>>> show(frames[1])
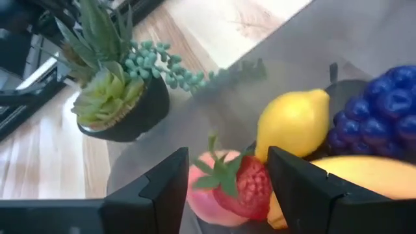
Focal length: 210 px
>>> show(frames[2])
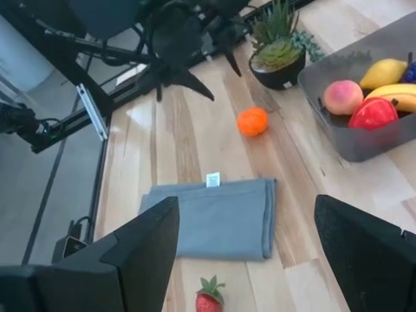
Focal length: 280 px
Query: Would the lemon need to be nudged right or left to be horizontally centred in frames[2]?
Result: left
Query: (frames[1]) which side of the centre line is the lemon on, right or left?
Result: right
